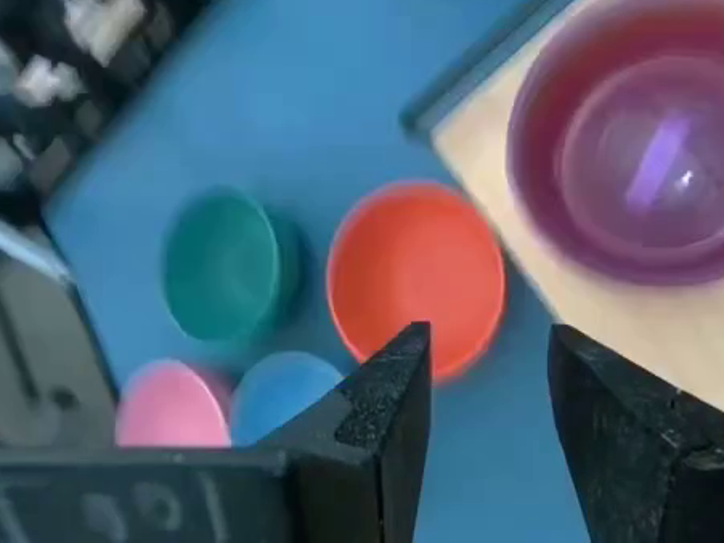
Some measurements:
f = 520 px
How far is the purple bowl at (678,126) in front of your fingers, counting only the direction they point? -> Around 0.146 m
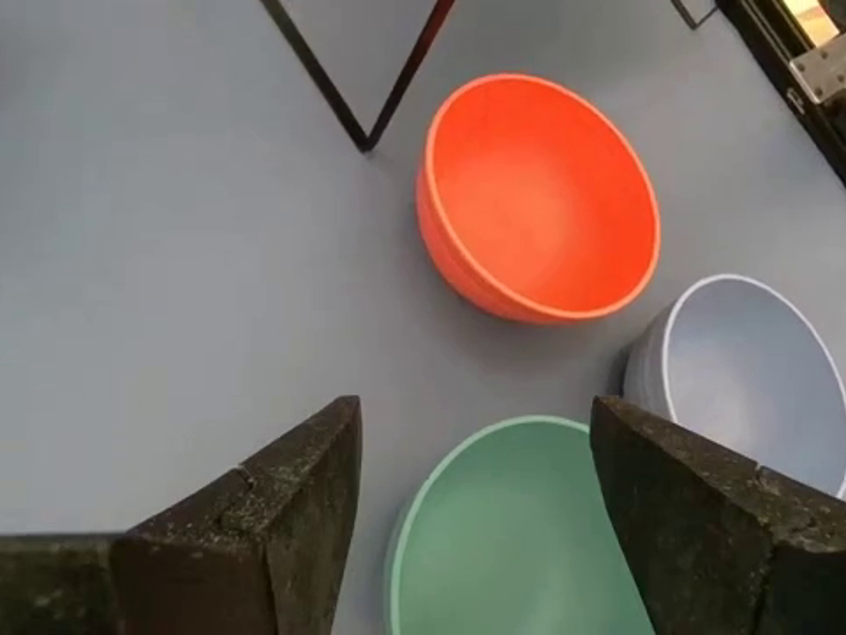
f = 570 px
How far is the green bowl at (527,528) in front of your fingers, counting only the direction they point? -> Around 0.156 m
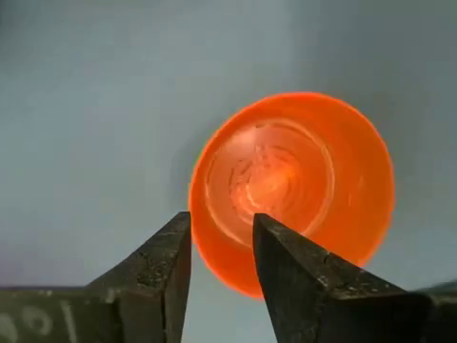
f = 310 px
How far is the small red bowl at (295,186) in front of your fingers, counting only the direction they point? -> Around 0.080 m
